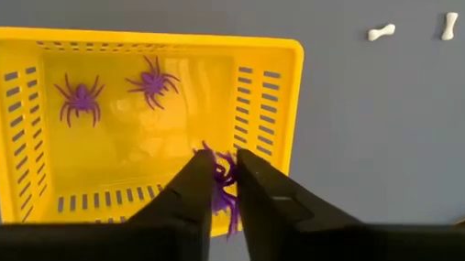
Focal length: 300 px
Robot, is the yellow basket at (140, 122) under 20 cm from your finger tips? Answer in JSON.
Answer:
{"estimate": true}
